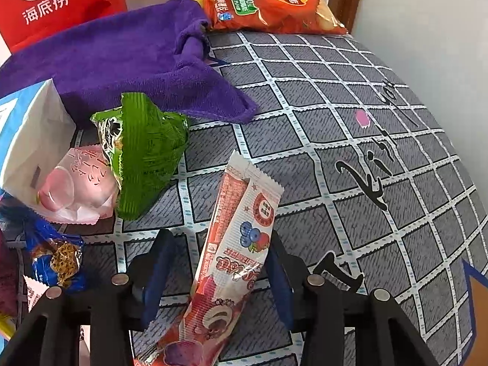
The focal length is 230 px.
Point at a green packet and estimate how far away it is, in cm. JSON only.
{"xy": [146, 155], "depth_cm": 10.5}
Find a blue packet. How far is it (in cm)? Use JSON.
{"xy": [58, 259], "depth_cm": 9.3}
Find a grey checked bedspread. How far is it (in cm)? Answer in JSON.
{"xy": [344, 155], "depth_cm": 14.8}
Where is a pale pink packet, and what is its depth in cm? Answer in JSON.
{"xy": [78, 184], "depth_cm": 11.9}
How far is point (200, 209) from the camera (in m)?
0.13
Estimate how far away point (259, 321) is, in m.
0.10
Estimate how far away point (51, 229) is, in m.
0.10
